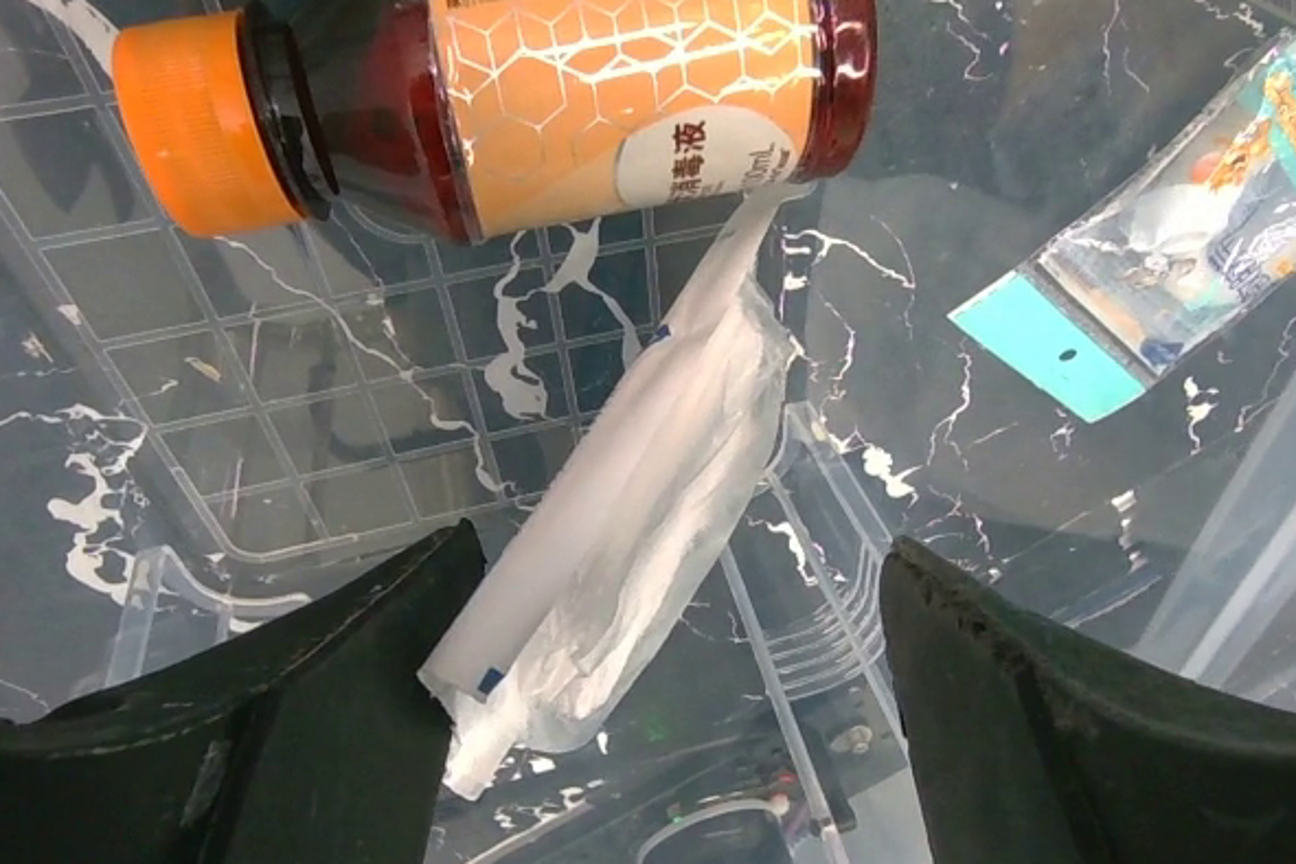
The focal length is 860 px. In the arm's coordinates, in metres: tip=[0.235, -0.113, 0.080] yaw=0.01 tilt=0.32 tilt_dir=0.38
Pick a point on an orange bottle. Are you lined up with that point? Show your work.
Orange bottle: at (485, 75)
Where the gripper would land: (597, 338)
Error right in the image ≈ -0.018 m
Error up in the image ≈ 0.075 m
Image right, in the arm's axes = (cos(yaw), sin(yaw)) = (cos(0.01), sin(0.01)) = (1.000, 0.010)
Image up, in the arm's axes = (-sin(yaw), cos(yaw)) = (-0.010, 1.000)
Move = error right × image right + error up × image up = -0.018 × (1.000, 0.010) + 0.075 × (-0.010, 1.000) = (-0.019, 0.075) m
New position = tip + move = (0.235, -0.113) + (-0.019, 0.075) = (0.216, -0.038) m
Distance to move = √((-0.019)² + 0.075²) = 0.077 m
Lined up (within 0.02 m)? 0.077 ≥ 0.02, so no
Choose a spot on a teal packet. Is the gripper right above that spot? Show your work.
Teal packet: at (1283, 167)
Where the gripper would land: (597, 338)
Error right in the image ≈ 0.159 m
Error up in the image ≈ 0.026 m
Image right, in the arm's axes = (cos(yaw), sin(yaw)) = (cos(0.01), sin(0.01)) = (1.000, 0.010)
Image up, in the arm's axes = (-sin(yaw), cos(yaw)) = (-0.010, 1.000)
Move = error right × image right + error up × image up = 0.159 × (1.000, 0.010) + 0.026 × (-0.010, 1.000) = (0.159, 0.028) m
New position = tip + move = (0.235, -0.113) + (0.159, 0.028) = (0.394, -0.085) m
Distance to move = √(0.159² + 0.028²) = 0.161 m
Lined up (within 0.02 m)? 0.161 ≥ 0.02, so no
